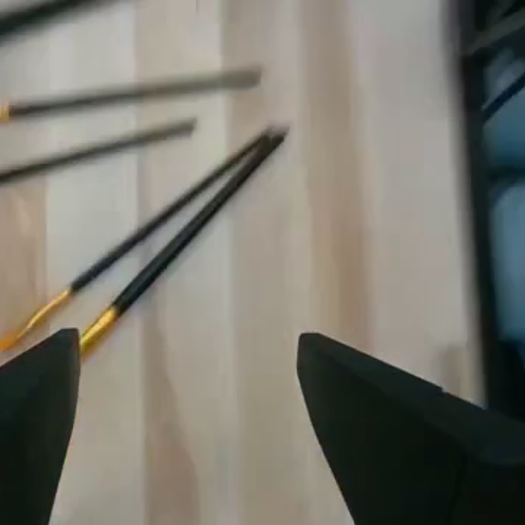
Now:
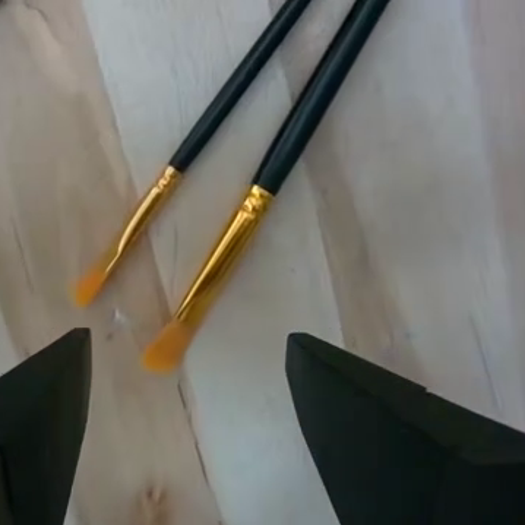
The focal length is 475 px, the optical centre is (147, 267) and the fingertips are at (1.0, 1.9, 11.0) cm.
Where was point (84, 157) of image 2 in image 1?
[24, 271]
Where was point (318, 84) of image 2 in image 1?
[155, 264]
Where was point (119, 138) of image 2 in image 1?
[45, 265]
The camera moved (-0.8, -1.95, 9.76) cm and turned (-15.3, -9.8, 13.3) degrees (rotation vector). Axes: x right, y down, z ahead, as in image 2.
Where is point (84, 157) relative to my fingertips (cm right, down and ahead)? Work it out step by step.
In image 1: (24, 271)
Lens distortion: small
With the camera's turn undone = (24, 271) rotated by (15.3, 9.8, -13.3) degrees = (95, 163)
Disparity in x = 95 - 84 = 11 px
Pixels from centre = 95 - 147 = -52 px
Depth = (focal length × move right - pixels from centre × move ahead) / disparity = (475 × (-0.8) - (-52) × 9.76) / 11 = (-380 - (-507.52)) / 11 = 127.52 / 11 = 11.6 cm
Right of the camera = (x - centre x) × depth / focal length = (84 - 147) × 11.6 / 475 = -1.5 cm
Down from the camera = (y - centre y) × depth / focal length = (157 - 267) × 11.6 / 475 = -2.7 cm
Offset = (right, down, depth) - fingertips = (-1.5, -2.7, 11.6) - (1.0, 1.9, 11.0) = (-2.5, -4.6, 0.6) cm
Between the fingers? no
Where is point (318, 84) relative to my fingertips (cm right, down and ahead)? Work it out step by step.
In image 1: (155, 264)
Lens distortion: small
With the camera's turn undone = (155, 264) rotated by (15.3, 9.8, -13.3) degrees = (223, 122)
Disparity in x = 223 - 318 = -95 px
Pixels from centre = 223 - 147 = 76 px
Depth = (focal length × move right - pixels from centre × move ahead) / disparity = (475 × (-0.8) - 76 × 9.76) / (-95) = (-380 - 741.76) / (-95) = -1121.76 / (-95) = 11.8 cm
Right of the camera = (x - centre x) × depth / focal length = (318 - 147) × 11.8 / 475 = 4.2 cm
Down from the camera = (y - centre y) × depth / focal length = (84 - 267) × 11.8 / 475 = -4.5 cm
Offset = (right, down, depth) - fingertips = (4.2, -4.5, 11.8) - (1.0, 1.9, 11.0) = (3.2, -6.4, 0.8) cm
Between the fingers? no
